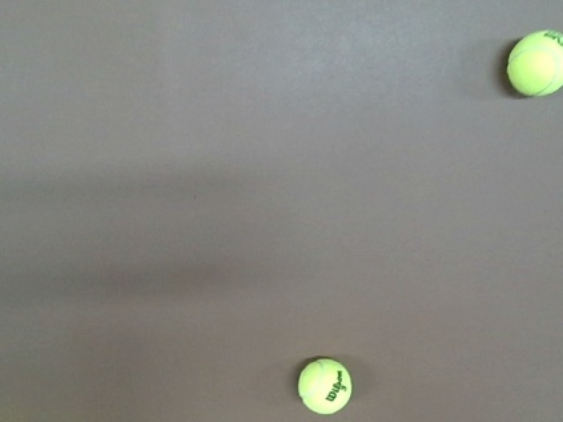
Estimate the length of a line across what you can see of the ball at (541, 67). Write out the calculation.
Real size ≈ 6.5 cm
Opposite edges: (541, 31), (541, 95)
Size in the image = 95 - 31 = 64 px
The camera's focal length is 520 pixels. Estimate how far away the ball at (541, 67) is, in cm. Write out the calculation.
Distance = focal length · real size / size in the image = 520 · 6.5 / 64 = 52.8 cm
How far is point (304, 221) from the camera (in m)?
0.633
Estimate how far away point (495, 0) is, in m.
0.569
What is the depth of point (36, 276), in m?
0.634
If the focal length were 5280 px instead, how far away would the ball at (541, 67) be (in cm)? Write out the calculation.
Distance = focal length · real size / size in the image = 5280 · 6.5 / 64 = 536.2 cm
